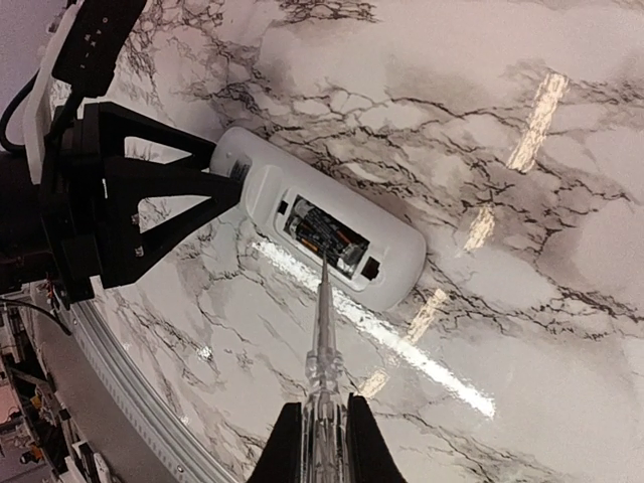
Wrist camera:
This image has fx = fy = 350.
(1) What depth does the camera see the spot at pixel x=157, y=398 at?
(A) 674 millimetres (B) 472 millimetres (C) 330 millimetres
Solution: C
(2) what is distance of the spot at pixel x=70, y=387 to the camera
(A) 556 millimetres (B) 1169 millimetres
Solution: A
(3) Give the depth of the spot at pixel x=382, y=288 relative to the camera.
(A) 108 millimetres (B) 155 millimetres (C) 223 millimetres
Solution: B
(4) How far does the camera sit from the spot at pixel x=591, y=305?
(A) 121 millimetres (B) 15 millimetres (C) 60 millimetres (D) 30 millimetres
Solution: A
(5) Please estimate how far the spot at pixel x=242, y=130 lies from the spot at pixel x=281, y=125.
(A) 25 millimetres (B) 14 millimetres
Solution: A
